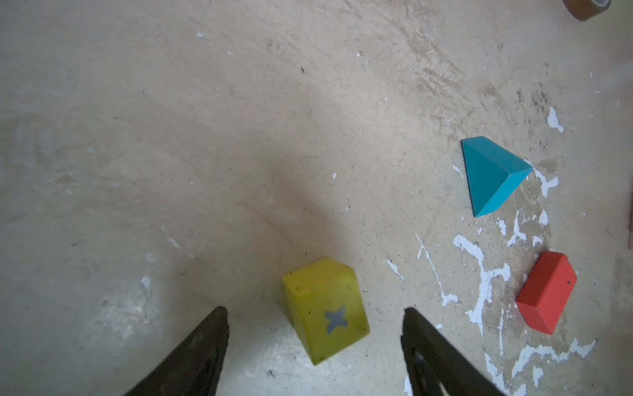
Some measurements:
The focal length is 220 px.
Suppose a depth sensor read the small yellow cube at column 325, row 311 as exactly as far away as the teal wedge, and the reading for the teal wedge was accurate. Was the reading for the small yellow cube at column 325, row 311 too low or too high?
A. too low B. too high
B
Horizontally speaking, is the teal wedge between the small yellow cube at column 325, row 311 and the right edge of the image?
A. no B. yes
B
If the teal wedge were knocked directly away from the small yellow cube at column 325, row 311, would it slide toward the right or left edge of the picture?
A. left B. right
B
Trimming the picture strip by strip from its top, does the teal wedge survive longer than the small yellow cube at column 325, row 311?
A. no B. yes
A
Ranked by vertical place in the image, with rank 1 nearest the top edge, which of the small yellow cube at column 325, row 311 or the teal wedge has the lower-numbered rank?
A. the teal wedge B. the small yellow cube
A
